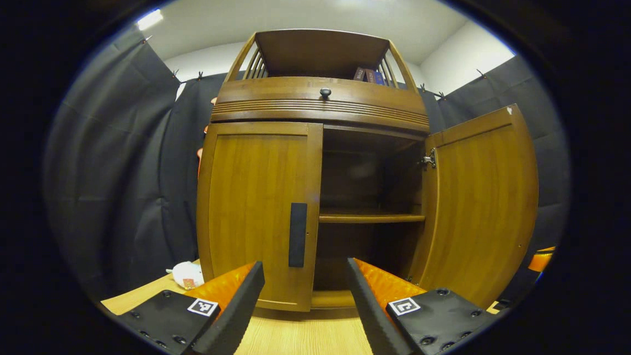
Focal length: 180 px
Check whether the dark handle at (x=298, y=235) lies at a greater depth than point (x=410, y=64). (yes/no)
No
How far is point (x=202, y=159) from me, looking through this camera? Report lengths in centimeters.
35.6 cm
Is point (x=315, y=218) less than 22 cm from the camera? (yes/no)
No
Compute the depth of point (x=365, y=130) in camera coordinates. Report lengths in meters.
0.395 m
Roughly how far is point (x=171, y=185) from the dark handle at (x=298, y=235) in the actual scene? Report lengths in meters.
0.990 m
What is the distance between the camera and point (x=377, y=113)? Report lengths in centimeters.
39.0 cm
